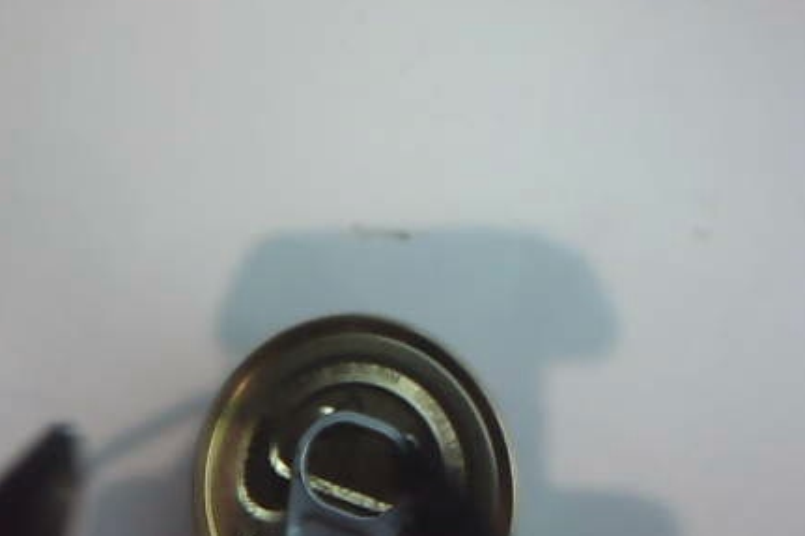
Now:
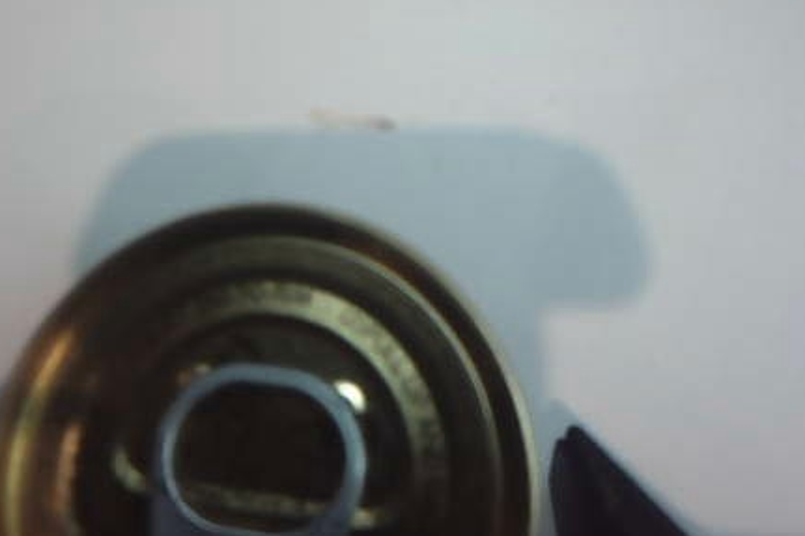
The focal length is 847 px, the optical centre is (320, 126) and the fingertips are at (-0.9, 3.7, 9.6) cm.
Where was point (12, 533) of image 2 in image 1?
[209, 488]
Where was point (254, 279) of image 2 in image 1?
[367, 361]
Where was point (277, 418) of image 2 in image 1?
[368, 447]
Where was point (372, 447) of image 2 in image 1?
[424, 472]
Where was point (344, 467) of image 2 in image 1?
[404, 485]
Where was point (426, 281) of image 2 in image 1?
[465, 378]
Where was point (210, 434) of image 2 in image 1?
[327, 450]
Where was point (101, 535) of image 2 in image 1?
[259, 497]
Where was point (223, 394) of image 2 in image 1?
[338, 428]
